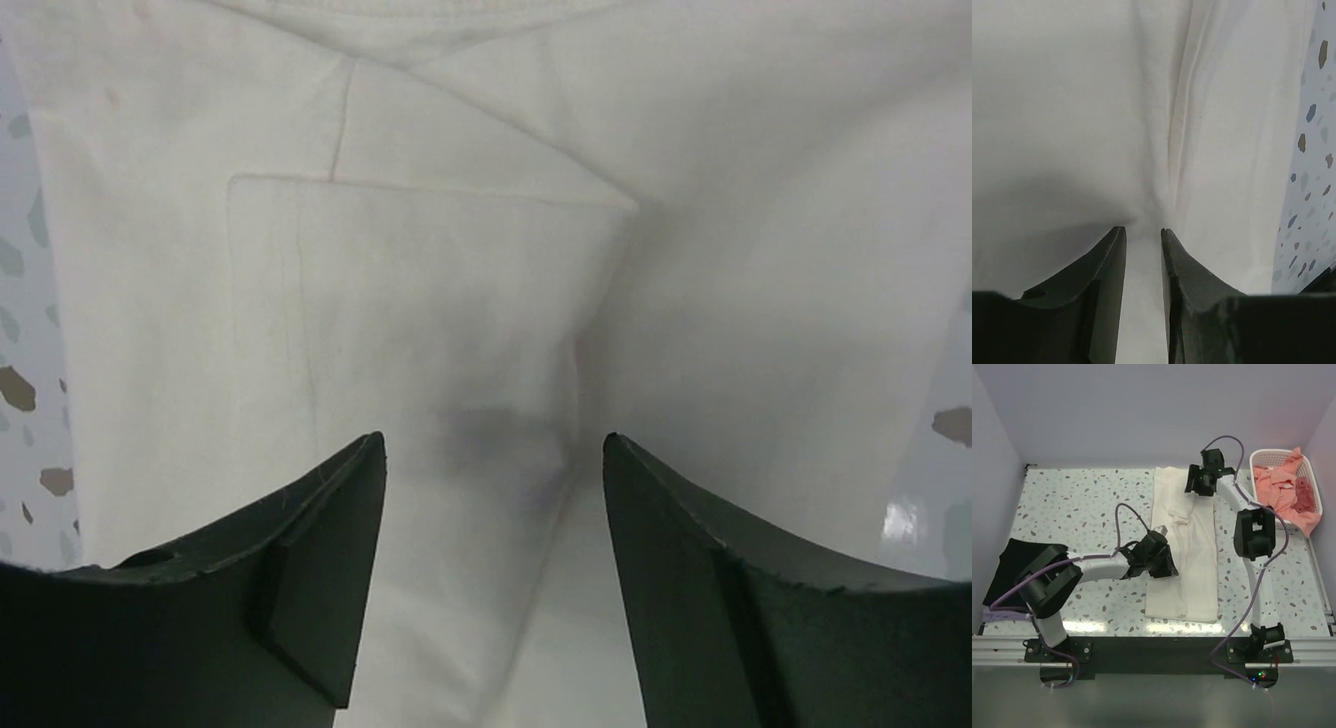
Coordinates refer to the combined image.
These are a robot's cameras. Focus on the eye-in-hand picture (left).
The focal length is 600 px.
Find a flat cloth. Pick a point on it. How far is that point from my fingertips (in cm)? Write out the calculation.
Where the fingertips would meet: at (492, 445), depth: about 14.9 cm
Flat cloth: at (456, 273), depth: about 16.3 cm
Forward = object depth - fingertip depth = 16.3 - 14.9 = 1.4 cm
Right of the fingertips: about -1.0 cm
Down from the fingertips: about -4.5 cm
Total distance = sqrt(forward^2 + right^2 + down^2) = sqrt(1.4^2 + (-1.0)^2 + (-4.5)^2) = 4.8 cm
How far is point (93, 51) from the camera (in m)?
0.181
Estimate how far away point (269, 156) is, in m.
0.171
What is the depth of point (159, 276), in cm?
19.2
